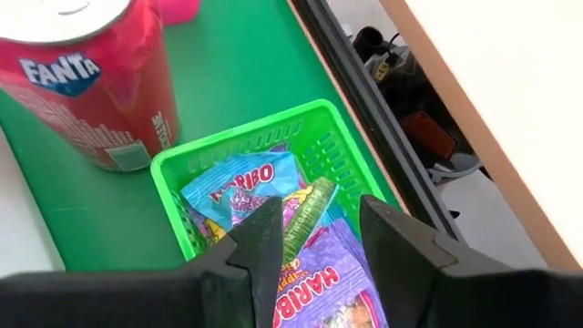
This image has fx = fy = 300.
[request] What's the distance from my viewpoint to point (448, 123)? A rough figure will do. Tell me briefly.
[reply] 73cm from the camera.
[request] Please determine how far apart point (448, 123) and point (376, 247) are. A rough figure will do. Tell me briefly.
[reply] 75cm
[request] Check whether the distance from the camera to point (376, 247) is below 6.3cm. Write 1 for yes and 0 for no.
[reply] 0
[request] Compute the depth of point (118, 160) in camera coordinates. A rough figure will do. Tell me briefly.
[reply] Close to 17cm.
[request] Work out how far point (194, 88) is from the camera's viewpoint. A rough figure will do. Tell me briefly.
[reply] Somewhere near 23cm.
